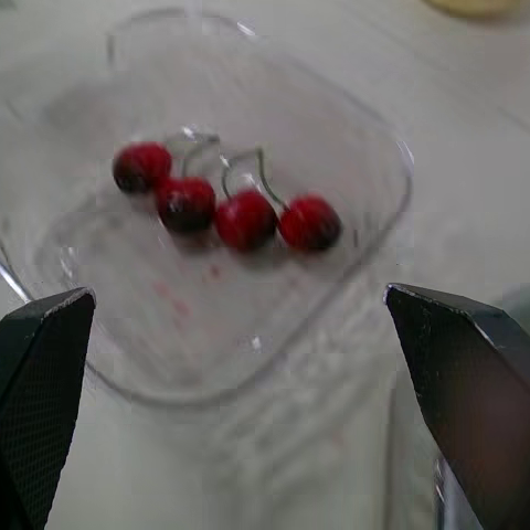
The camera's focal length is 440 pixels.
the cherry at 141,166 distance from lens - 0.219m
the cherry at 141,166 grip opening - 0.029m
